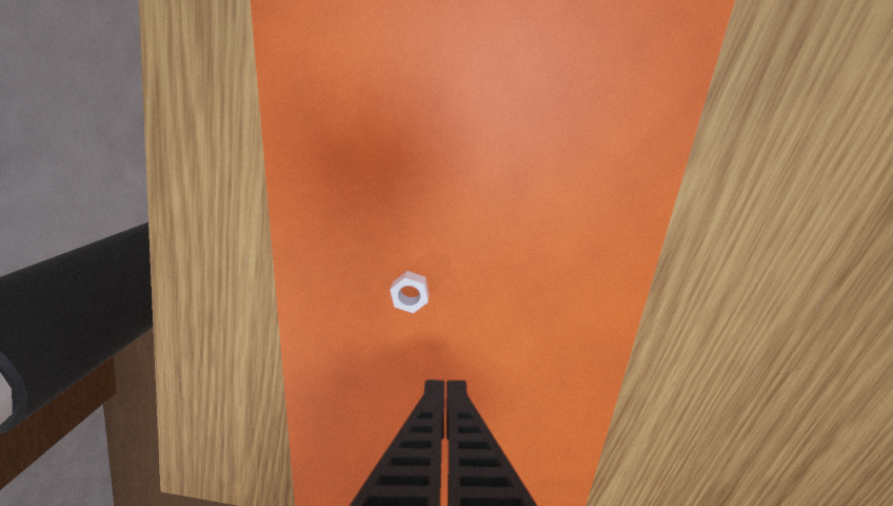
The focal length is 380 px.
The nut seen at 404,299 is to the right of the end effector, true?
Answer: no
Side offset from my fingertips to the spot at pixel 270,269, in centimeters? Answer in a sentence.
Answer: In the left-right direction, the spot at pixel 270,269 is displaced from the claw by 10 centimeters to the left.
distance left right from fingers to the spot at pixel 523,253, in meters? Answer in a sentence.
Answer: Centering the tool tip on the spot at pixel 523,253 calls for a sideways translation of 0.04 meters to the right.
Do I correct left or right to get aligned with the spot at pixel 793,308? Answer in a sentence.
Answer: The lateral correction needed for the spot at pixel 793,308 is to the right.
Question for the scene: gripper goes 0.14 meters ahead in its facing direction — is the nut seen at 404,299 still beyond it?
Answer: no
